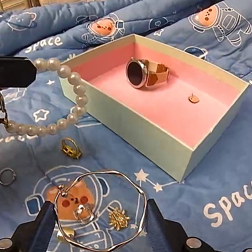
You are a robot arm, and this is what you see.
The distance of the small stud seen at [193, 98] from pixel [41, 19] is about 30.2 centimetres.
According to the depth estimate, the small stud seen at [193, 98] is 26.9 centimetres from the camera.
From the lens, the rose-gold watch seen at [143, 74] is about 26.5 centimetres away.
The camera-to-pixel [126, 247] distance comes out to 14.1 centimetres.
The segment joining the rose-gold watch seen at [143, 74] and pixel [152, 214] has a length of 19.9 centimetres.
